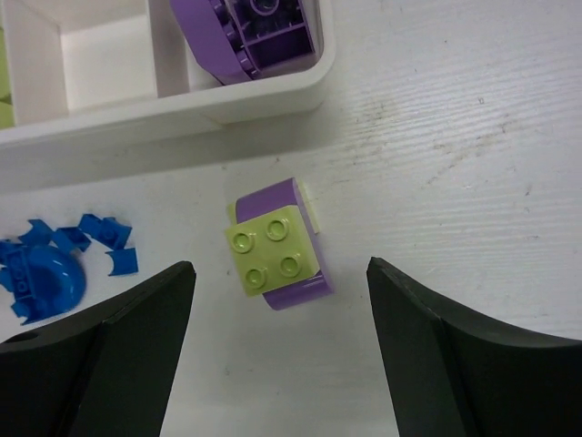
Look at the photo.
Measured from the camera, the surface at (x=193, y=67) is 21.1 centimeters away.
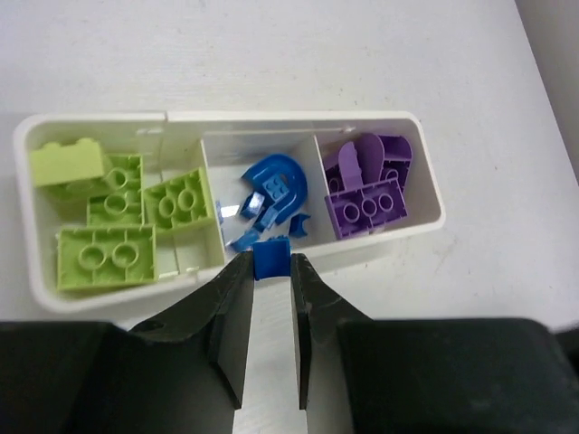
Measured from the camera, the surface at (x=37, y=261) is 16.0 centimeters away.
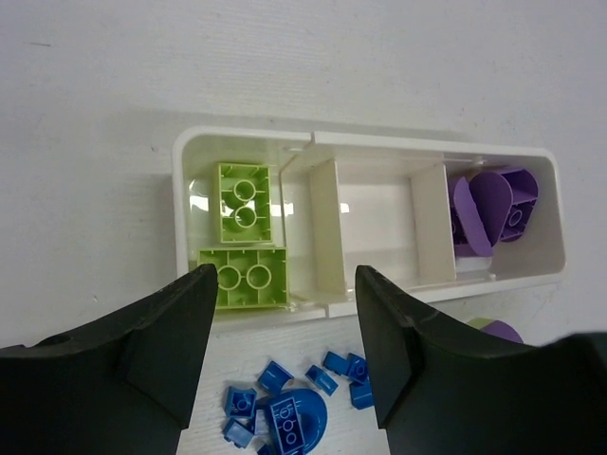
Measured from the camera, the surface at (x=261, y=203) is 22.5 centimeters away.
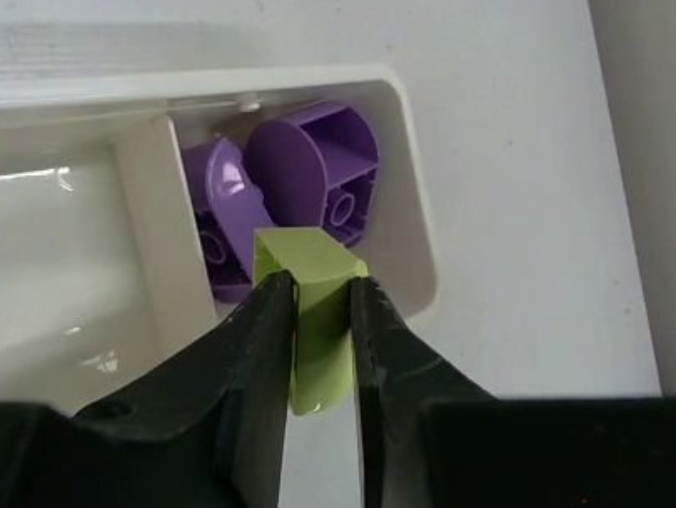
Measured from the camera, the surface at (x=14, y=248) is 19.7 centimeters away.
